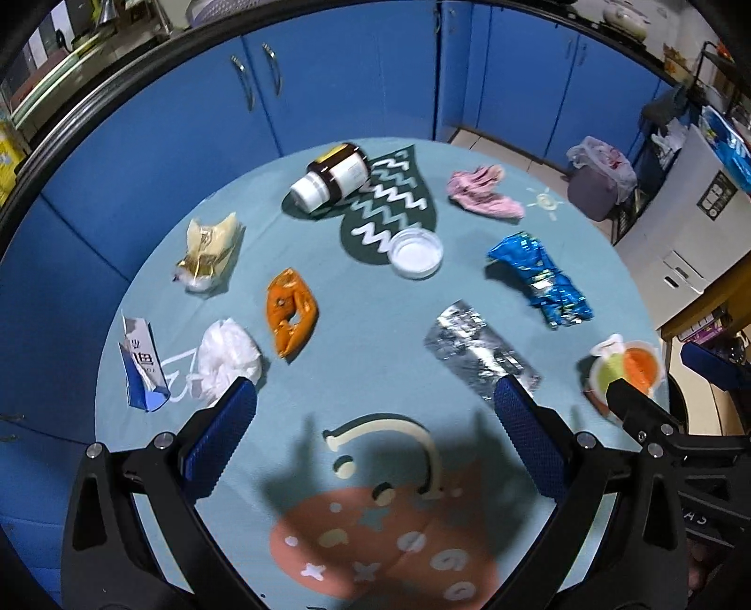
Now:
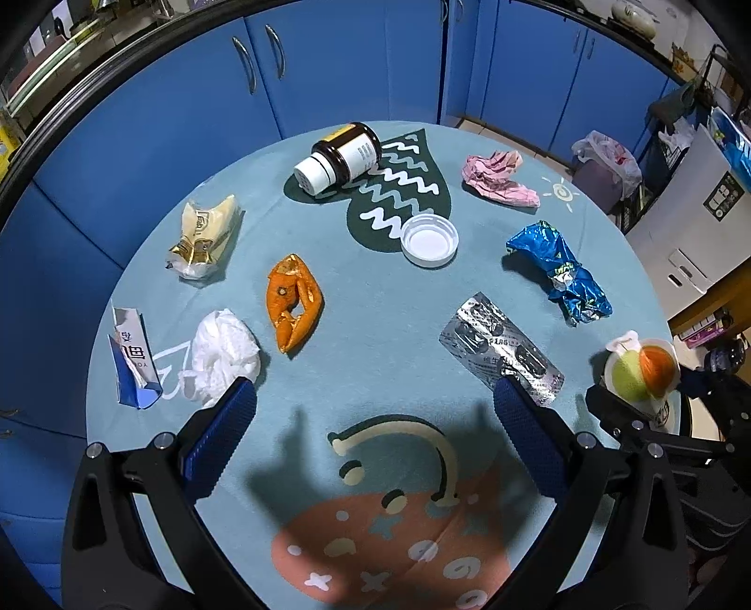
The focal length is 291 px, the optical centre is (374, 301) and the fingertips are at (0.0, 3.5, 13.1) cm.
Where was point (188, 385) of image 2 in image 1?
[196, 387]
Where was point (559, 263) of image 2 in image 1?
[538, 270]
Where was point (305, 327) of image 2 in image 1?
[302, 334]
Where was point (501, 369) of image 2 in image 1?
[478, 370]
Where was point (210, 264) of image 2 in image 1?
[214, 278]
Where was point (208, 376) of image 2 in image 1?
[213, 378]
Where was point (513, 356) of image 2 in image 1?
[491, 358]
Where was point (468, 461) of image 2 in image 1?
[451, 456]
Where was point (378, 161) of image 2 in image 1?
[369, 178]
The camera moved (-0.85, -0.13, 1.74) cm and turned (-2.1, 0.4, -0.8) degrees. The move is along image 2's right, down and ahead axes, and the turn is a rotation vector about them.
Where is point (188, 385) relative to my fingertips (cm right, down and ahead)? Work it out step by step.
Same point in image 1: (196, 387)
Lens distortion: noticeable, but triangulation still works here
Without the rotation = (196, 387) rotated by (2.1, -0.4, 0.8) degrees = (194, 373)
Disparity in y = 373 - 385 = -12 px
Pixels from centre = 373 - 301 = 72 px
Depth = (focal length * move down - pixels from centre * move ahead) / disparity = (291 * (-0.13) - 72 * 1.74) / (-12) = (-37.83 - 125.28) / (-12) = -163.11 / (-12) = 13.6 cm
Right of the camera ≈ -10.6 cm
Down from the camera ≈ 4.8 cm
Offset = (right, down, depth) - fingertips = (-10.6, 4.8, 13.6) - (0.0, 3.5, 13.1) = (-10.6, 1.3, 0.5) cm
Between the fingers? no
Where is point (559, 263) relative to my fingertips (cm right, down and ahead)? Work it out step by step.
Same point in image 1: (538, 270)
Lens distortion: too large to triangulate
Estimated depth ≈ 16.2 cm
Right of the camera ≈ 12.2 cm
Down from the camera ≈ -2.5 cm
Offset = (right, down, depth) - fingertips = (12.2, -2.5, 16.2) - (0.0, 3.5, 13.1) = (12.2, -6.0, 3.1) cm
Between the fingers? no
